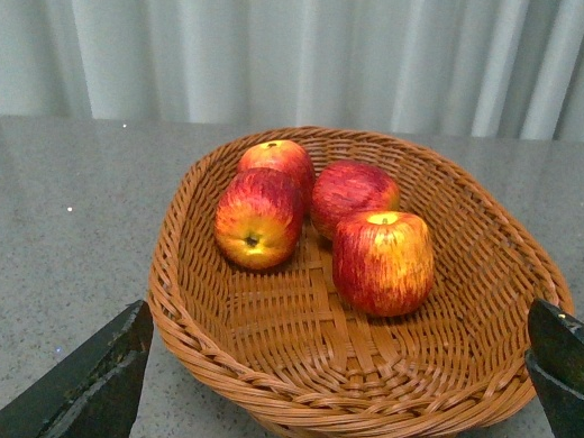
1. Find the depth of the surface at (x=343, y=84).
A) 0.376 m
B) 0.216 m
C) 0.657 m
C) 0.657 m
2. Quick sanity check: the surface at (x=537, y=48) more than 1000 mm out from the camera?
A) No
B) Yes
A) No
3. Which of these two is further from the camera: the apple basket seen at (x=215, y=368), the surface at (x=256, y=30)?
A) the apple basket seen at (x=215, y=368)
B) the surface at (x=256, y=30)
B) the surface at (x=256, y=30)
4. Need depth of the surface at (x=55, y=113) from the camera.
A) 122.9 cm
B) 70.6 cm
B) 70.6 cm
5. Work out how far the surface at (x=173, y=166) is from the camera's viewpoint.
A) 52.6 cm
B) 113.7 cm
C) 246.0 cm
A) 52.6 cm
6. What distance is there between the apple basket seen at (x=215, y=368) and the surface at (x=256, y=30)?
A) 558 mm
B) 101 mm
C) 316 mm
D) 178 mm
A) 558 mm
